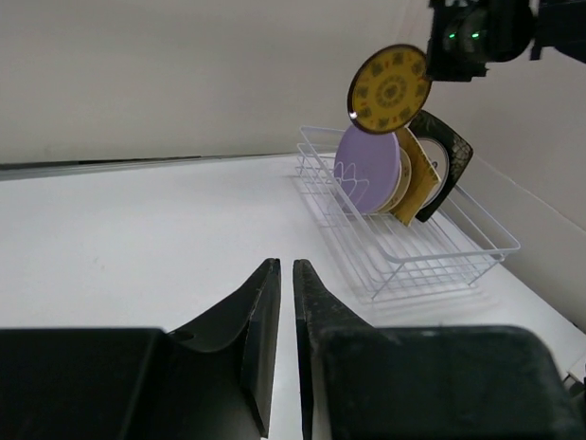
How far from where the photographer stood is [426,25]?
34.59 inches

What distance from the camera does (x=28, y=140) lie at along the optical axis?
2.065 feet

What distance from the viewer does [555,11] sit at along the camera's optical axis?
1.033 feet

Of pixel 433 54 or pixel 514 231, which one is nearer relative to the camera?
pixel 433 54

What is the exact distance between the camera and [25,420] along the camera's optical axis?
3.0 centimetres

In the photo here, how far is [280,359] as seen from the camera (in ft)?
1.575

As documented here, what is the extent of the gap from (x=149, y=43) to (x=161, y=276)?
0.400 meters

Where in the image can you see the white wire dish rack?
(411,247)

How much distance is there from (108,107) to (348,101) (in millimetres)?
425

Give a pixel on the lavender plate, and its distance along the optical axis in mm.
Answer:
(366, 169), 727 mm

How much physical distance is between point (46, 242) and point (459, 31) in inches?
23.32

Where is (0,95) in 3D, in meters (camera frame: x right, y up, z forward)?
(-0.445, 0.189, 0.569)

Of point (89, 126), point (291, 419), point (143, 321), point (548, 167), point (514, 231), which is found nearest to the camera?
point (291, 419)

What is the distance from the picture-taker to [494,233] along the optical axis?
2.789 ft

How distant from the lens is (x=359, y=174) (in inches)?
29.33

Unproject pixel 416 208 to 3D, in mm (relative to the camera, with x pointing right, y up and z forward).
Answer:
(244, 23, 730)

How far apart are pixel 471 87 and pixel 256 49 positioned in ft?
1.646

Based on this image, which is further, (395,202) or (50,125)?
(395,202)

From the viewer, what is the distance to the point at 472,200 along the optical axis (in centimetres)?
86.4
